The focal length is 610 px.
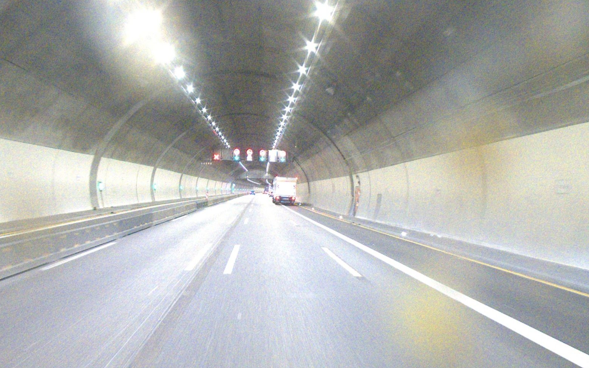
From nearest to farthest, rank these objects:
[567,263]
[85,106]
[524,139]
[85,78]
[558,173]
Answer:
[567,263] → [558,173] → [524,139] → [85,78] → [85,106]

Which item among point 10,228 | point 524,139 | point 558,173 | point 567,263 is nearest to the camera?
point 567,263

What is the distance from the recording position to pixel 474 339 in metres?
6.65

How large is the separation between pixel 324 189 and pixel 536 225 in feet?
167

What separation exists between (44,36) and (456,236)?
1527cm

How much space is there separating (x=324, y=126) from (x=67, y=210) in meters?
20.0

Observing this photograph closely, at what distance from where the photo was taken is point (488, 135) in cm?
1874

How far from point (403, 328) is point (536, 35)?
8.77 metres

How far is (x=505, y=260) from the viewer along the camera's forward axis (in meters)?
14.3

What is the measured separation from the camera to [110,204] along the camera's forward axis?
1540 inches

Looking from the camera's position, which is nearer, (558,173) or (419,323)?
(419,323)

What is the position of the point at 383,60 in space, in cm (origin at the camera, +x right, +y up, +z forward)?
(325, 429, 2261)

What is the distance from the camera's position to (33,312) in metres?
7.53

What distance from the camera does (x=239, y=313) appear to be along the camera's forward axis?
7.73 m

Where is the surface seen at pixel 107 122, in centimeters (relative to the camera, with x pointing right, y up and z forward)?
(-1020, 321, 3317)

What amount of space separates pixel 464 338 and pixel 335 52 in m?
20.1

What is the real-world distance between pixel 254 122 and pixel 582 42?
51725mm

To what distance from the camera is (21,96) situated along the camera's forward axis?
21746 millimetres

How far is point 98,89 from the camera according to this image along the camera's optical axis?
2798cm

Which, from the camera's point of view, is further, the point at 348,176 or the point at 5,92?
the point at 348,176

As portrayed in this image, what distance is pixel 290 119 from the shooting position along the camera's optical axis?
2043 inches

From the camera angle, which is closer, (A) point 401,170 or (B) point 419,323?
(B) point 419,323

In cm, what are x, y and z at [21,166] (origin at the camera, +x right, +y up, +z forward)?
(-1107, 67, 2452)
